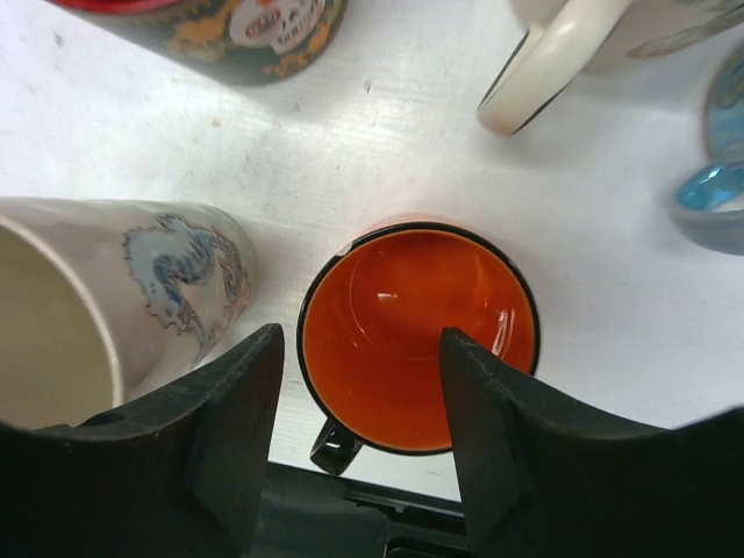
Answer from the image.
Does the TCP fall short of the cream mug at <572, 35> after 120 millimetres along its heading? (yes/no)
no

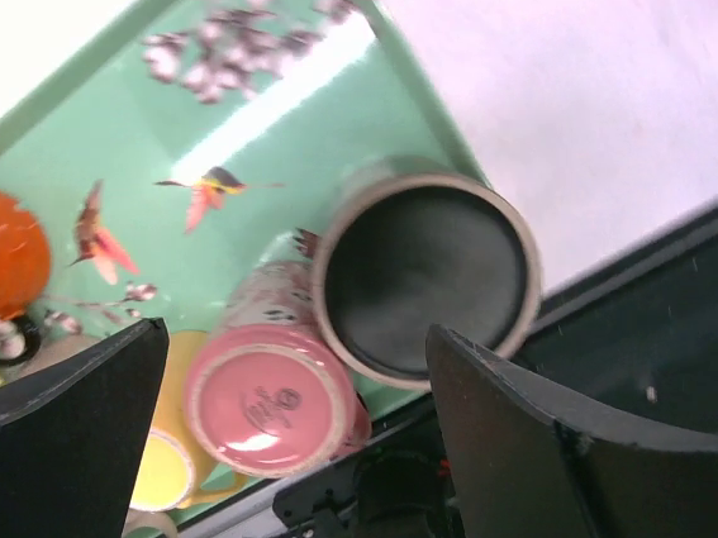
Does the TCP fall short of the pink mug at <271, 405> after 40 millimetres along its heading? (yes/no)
no

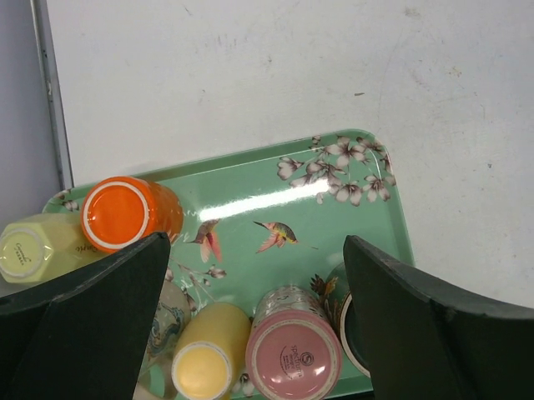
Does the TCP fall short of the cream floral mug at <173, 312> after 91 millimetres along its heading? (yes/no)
no

